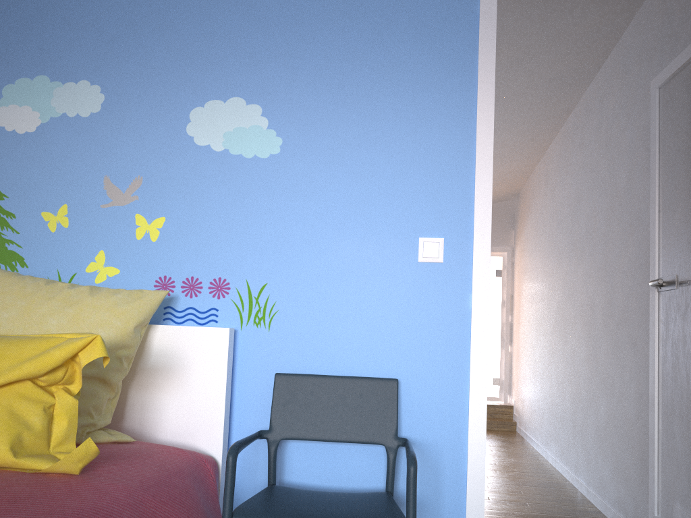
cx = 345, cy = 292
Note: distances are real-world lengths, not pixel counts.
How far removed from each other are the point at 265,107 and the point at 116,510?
1.36 meters

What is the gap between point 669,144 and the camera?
2.66 meters

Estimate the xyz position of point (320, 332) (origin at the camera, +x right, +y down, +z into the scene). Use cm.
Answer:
(-8, 13, 196)

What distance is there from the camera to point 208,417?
189cm

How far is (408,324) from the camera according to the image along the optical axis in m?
1.92

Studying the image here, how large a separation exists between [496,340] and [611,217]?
175 inches

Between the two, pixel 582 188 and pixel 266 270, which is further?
pixel 582 188

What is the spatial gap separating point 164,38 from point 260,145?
54 cm

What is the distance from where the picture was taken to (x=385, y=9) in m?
2.02

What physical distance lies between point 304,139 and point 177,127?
45 cm

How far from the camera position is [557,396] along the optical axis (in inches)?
212

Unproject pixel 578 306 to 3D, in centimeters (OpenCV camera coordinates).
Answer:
(185, 12, 474)

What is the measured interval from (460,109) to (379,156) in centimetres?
30

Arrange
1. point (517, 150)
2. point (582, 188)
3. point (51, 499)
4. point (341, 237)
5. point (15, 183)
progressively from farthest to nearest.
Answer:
point (517, 150), point (582, 188), point (15, 183), point (341, 237), point (51, 499)

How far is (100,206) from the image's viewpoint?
6.86 ft

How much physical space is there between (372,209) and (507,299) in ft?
21.8

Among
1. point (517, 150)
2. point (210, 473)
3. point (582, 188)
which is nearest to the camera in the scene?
point (210, 473)

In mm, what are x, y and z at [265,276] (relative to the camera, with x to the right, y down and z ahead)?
(-267, -50, 1996)

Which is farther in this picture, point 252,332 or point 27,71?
point 27,71

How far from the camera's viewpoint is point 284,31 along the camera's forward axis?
6.75ft

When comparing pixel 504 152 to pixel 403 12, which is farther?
pixel 504 152

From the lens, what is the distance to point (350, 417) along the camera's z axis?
1852 millimetres

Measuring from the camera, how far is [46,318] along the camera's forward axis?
5.61ft
